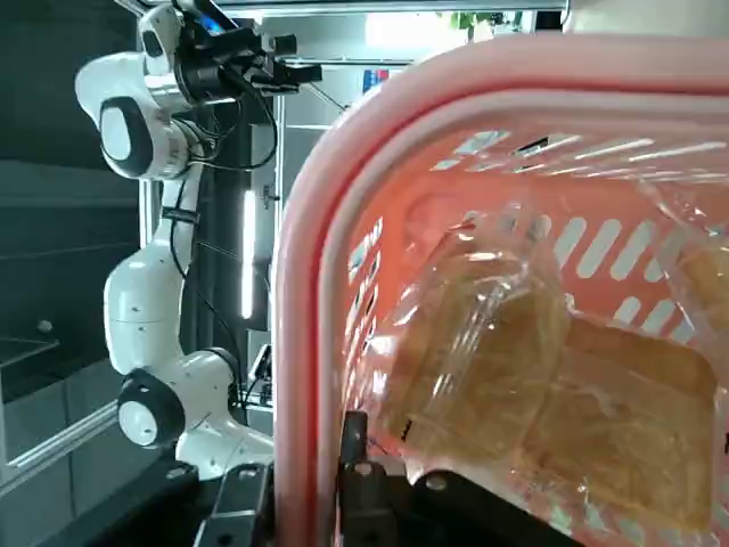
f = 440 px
**How far back from the lens is the point at (349, 522) in inches? Answer in a sentence.**
As far as I can tell, the point at (349, 522) is 3.2 in from the camera.

**Camera distance of the point at (500, 71) in inches? Answer in a sentence.**
From where the picture was taken, the point at (500, 71) is about 3.0 in away.

**Range to the point at (457, 362) in inches? Answer in a sentence.**
From the lens, the point at (457, 362) is about 9.0 in away.

